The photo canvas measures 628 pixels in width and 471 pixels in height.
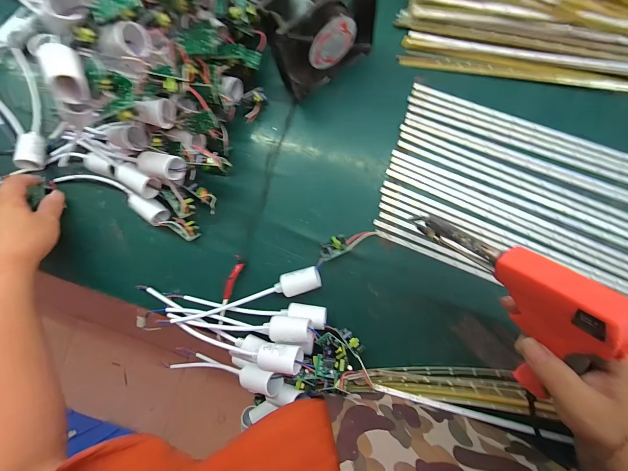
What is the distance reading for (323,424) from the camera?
0.860 feet

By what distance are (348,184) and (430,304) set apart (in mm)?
175

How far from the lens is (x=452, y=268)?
1.119 feet

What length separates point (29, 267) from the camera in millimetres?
338

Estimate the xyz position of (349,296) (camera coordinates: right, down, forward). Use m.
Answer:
(0.044, 0.075, 0.363)

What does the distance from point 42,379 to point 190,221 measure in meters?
0.23

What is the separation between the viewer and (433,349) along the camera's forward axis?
1.128ft

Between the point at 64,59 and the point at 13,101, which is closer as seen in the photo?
the point at 64,59

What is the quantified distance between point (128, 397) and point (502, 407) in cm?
140.8

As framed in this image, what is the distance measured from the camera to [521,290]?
0.772ft

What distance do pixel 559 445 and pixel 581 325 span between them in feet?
0.65

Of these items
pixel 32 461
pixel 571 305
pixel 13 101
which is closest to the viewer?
pixel 571 305

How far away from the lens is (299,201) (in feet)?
1.25

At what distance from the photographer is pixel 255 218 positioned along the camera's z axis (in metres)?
0.38

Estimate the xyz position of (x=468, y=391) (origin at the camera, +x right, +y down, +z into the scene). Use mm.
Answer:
(171, 173, 328)

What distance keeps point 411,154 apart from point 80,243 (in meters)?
0.46

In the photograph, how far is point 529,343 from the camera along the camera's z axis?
9.77 inches

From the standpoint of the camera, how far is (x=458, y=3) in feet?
1.18

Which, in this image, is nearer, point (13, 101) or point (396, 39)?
point (396, 39)

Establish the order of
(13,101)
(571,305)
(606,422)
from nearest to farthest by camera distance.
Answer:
(571,305) < (606,422) < (13,101)

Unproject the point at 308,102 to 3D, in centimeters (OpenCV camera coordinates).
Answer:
(-0.8, -18.0, 40.2)

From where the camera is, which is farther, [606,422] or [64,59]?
[64,59]

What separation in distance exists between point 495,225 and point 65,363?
156.8cm
